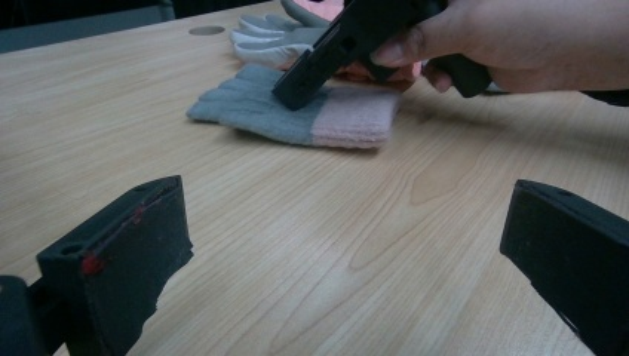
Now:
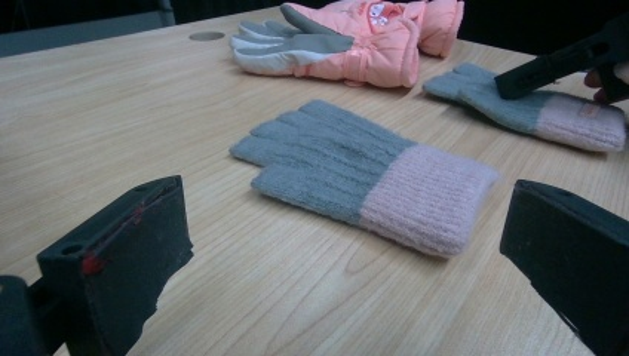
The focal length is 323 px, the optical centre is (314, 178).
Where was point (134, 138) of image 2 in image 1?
[134, 134]
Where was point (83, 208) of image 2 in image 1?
[85, 205]
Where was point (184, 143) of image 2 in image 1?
[185, 139]
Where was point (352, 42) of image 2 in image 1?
hidden
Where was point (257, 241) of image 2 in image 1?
[259, 237]
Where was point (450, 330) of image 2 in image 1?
[455, 326]
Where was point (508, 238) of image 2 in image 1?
on the gripper
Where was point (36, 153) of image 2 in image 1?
[36, 150]
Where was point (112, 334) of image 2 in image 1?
on the gripper
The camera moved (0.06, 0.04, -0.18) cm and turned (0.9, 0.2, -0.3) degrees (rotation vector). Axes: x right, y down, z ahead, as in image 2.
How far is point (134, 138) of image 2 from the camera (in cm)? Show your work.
In image 1: (134, 134)
Lens distortion: small
Without the rotation = (134, 134) rotated by (-0.9, -0.2, 0.3) degrees = (133, 138)
Parallax in x = 133 - 134 = -1 px, too small to triangulate
Depth: about 23.9 cm
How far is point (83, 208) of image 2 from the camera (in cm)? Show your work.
In image 1: (85, 205)
Lens distortion: small
Without the rotation = (85, 205) rotated by (-0.9, -0.2, 0.3) degrees = (83, 209)
Parallax in y = 209 - 208 = 1 px, too small to triangulate
Depth: about 18.1 cm
